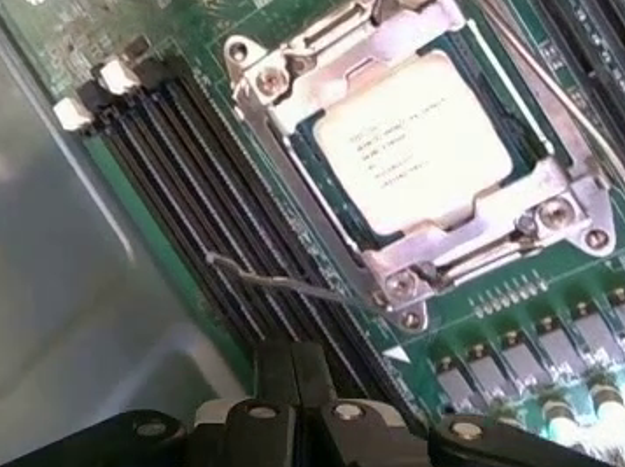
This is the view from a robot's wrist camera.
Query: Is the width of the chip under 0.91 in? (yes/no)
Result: No
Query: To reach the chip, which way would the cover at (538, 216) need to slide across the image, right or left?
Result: Left
